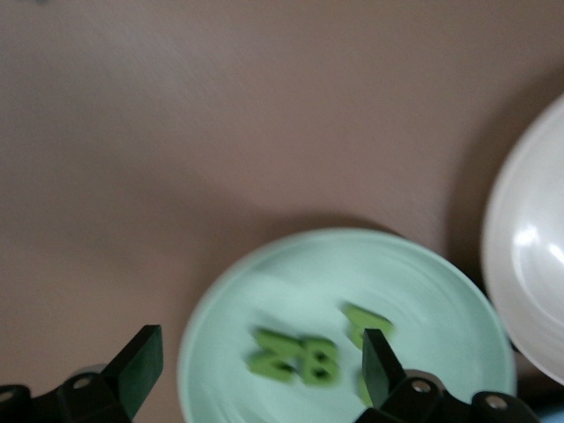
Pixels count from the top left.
Do you have the green plate in sight?
Answer: Yes.
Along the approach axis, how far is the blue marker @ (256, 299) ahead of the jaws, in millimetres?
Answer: I can't find the blue marker in this picture.
